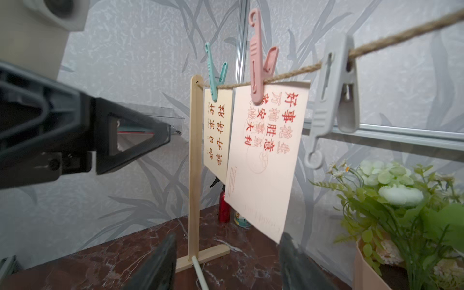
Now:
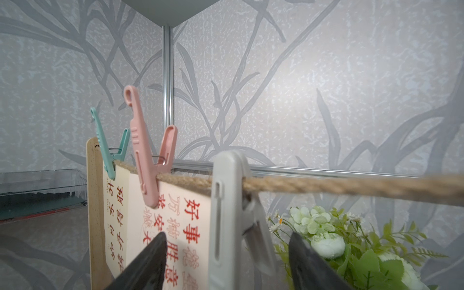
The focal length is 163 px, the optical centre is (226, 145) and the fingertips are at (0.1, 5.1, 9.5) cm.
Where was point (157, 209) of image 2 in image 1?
[261, 105]
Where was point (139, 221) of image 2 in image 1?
[243, 118]
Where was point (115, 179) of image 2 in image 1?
[217, 101]
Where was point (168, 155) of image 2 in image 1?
[270, 69]
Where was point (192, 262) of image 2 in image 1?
[286, 134]
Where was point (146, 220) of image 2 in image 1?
[250, 114]
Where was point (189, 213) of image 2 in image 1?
[288, 102]
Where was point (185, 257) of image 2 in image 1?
[281, 132]
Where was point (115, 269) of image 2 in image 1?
[213, 165]
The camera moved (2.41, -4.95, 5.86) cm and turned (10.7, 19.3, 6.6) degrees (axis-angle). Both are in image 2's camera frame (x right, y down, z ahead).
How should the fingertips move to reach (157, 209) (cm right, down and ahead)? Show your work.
Same point in image 1: (261, 105)
Lens distortion: small, but non-square pixels can throw off triangulation
Estimated depth ≈ 11.8 cm
Right of the camera ≈ -5.0 cm
Down from the camera ≈ 4.3 cm
From the fingertips = (right, down, depth) - fingertips = (-5.0, 4.3, 11.8) - (0.1, 5.1, 9.5) = (-5.1, -0.8, 2.3) cm
Between the fingers? no
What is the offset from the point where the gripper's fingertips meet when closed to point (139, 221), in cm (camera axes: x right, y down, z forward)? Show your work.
Same point in image 1: (243, 118)
Lens distortion: small, but non-square pixels can throw off triangulation
Estimated depth ≈ 13.8 cm
Right of the camera ≈ -7.4 cm
Down from the camera ≈ 5.9 cm
From the fingertips = (right, down, depth) - fingertips = (-7.4, 5.9, 13.8) - (0.1, 5.1, 9.5) = (-7.5, 0.8, 4.3) cm
Between the fingers? no
